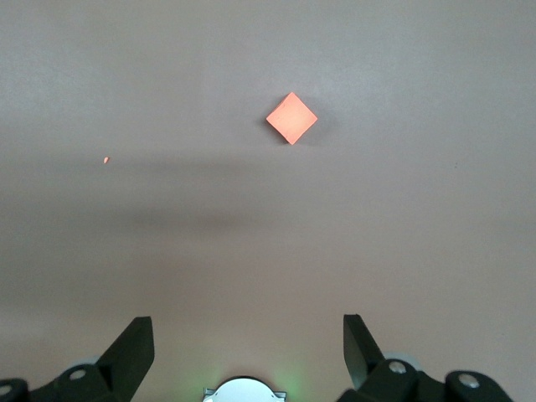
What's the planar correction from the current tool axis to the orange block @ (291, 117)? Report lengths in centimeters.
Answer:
Move the gripper 4.8 cm right and 15.4 cm up.
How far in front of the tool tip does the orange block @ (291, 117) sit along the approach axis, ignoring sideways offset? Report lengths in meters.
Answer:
About 0.380 m.
